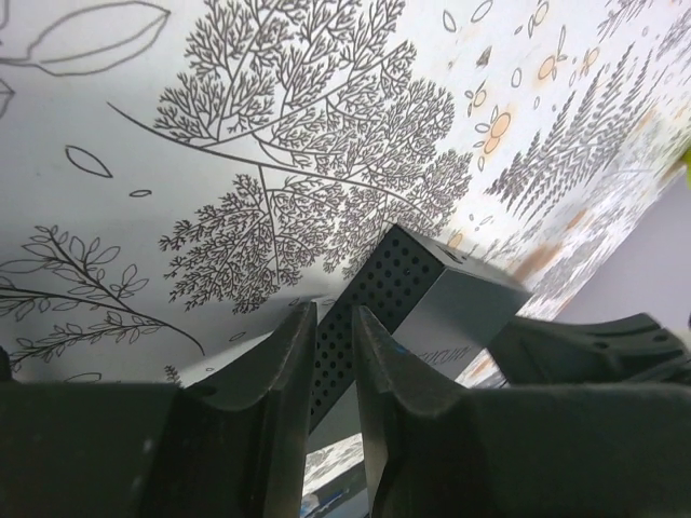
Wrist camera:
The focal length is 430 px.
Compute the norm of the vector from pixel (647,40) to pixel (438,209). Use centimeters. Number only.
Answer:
12.8
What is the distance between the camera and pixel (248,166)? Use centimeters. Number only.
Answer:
9.4
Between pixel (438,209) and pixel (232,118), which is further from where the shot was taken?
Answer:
pixel (438,209)
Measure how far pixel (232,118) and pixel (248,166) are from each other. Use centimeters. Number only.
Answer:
1.3
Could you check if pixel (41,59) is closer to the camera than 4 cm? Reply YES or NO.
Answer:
NO.
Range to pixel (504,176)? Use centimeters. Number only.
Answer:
18.4
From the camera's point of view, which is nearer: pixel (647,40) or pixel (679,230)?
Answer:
pixel (647,40)
